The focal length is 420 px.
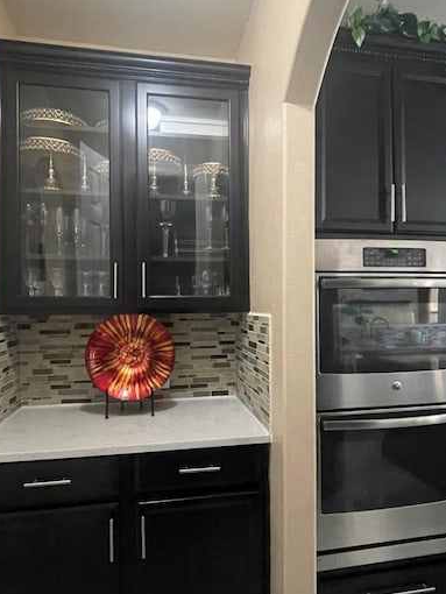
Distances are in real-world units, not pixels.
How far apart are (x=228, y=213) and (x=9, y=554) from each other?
1.53m

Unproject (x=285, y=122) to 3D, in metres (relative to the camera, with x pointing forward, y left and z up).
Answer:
(1.41, -0.21, 0.57)

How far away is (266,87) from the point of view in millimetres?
1649

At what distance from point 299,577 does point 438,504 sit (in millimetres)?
725

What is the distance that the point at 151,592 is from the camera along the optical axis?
1.48m

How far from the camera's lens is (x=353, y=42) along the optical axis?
171 centimetres

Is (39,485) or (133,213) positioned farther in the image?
(133,213)

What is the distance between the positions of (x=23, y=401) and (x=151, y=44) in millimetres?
1801

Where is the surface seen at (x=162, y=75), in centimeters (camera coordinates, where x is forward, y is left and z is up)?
(187, 26, 96)

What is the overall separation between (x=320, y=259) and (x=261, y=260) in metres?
0.24

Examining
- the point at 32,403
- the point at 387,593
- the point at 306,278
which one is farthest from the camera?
the point at 32,403

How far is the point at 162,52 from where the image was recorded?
6.95ft

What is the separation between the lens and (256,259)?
5.93ft

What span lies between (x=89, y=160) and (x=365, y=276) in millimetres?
1272

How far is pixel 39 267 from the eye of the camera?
182cm

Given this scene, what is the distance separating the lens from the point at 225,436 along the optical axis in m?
1.56

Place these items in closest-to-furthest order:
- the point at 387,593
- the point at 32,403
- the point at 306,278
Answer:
the point at 306,278, the point at 387,593, the point at 32,403

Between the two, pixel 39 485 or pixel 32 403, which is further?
pixel 32 403

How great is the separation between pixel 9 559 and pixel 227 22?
2263 mm

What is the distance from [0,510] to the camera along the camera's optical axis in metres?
1.41

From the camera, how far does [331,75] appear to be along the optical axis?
171cm

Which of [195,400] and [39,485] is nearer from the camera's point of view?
[39,485]

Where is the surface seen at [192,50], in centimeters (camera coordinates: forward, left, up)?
(211, 15, 121)
